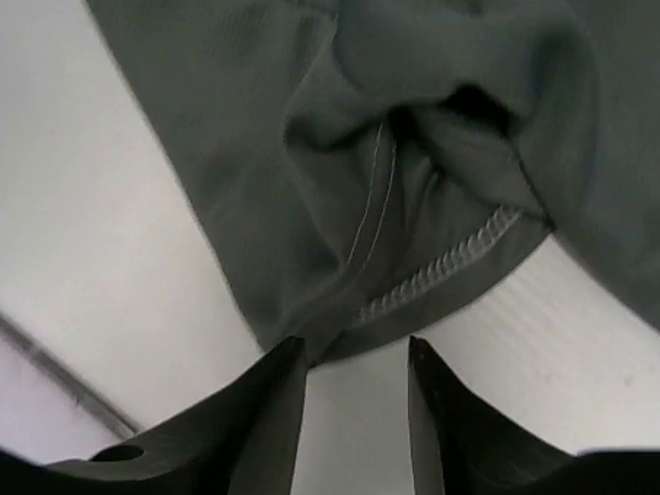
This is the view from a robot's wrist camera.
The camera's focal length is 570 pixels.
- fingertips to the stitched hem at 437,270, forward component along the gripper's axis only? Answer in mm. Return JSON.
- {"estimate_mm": 31}
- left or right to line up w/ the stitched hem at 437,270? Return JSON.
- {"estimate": "right"}
